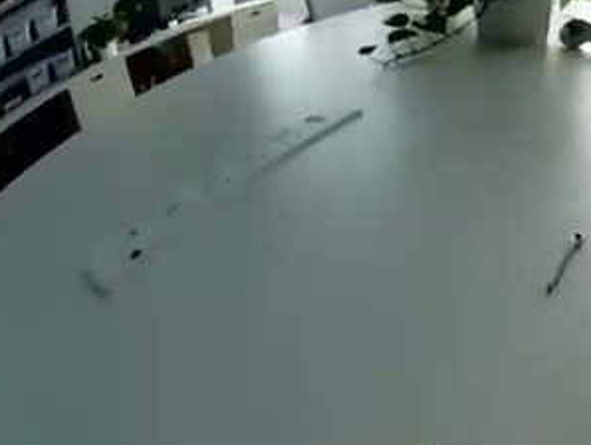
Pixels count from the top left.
Is pixel (86,235) further away from the camera than pixel (80,189)? Yes or no?
No.
From the camera, how far is pixel (155,14)? Answer in centimeters. Reply in plain English.
Its depth is about 304.8 cm.
Tell me how far into the scene pixel (395,207) sits, measured from the camera. Answer in centimeters. Reply in plain English.
I'd estimate 27.1 cm.
How far into the scene is pixel (445,402), counting from the camera? Answer in centimeters. Reply in plain English.
Maybe 15.2 cm.
Going by depth from the camera, is pixel (213,12) the nearer one relative to pixel (403,243)? Yes or no?
No.
distance from pixel (155,14) to pixel (395,207)? Answer in centimeters. Reply in plain English.
Somewhere around 351.3 cm.
Could you tell me how far apart pixel (445,402) and pixel (86,235) really are? Answer in centimeters. Reply in plain English.
Around 34.8 cm.
